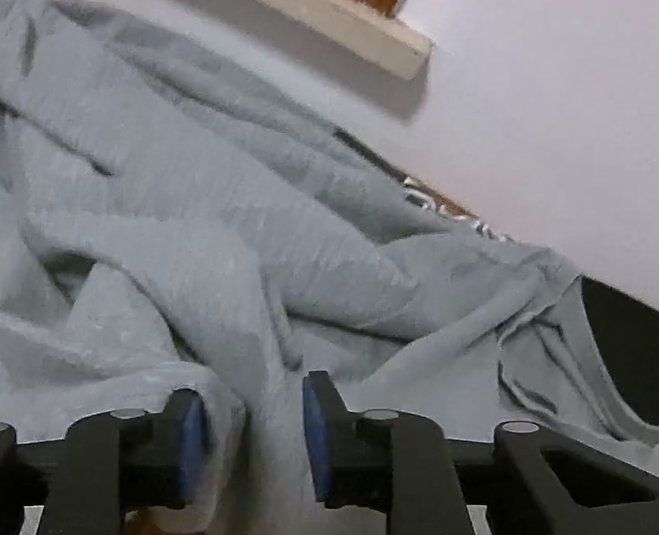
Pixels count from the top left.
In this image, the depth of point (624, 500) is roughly 0.075 metres.
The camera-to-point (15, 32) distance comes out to 0.324 metres.
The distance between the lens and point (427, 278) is 0.396 metres.
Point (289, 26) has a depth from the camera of 0.479 metres.
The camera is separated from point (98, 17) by 0.411 metres.
